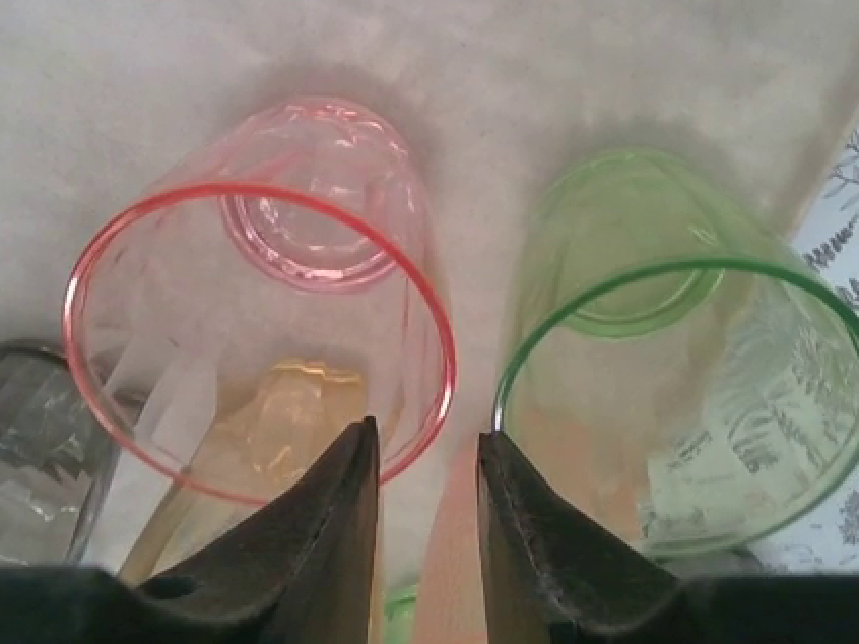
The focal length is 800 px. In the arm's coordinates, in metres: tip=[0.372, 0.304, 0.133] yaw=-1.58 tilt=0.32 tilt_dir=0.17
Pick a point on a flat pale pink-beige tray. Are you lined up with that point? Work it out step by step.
Flat pale pink-beige tray: pixel (90, 21)
Where the gripper would land: (454, 209)
Offset right in the picture ≈ -0.101 m
Offset up in the picture ≈ 0.054 m
Picture right, in the arm's axes = (cos(yaw), sin(yaw)) = (cos(-1.58), sin(-1.58)) = (-0.009, -1.000)
Picture up, in the arm's axes = (-sin(yaw), cos(yaw)) = (1.000, -0.009)
Move = offset right · picture right + offset up · picture up = -0.101 · (-0.009, -1.000) + 0.054 · (1.000, -0.009) = (0.055, 0.101) m
Target = tip + move = (0.372, 0.304) + (0.055, 0.101) = (0.427, 0.405) m
Distance to move = √(0.055² + 0.101²) = 0.115 m
Lined up (within 0.02 m)? 0.115 ≥ 0.02, so no
